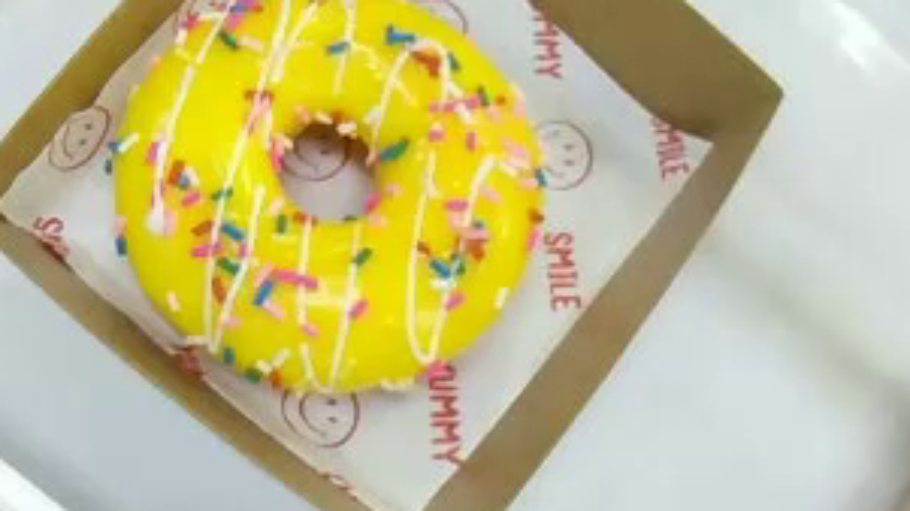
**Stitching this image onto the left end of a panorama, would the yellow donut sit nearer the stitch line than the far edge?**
no

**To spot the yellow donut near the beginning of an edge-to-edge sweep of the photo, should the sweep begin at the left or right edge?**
left

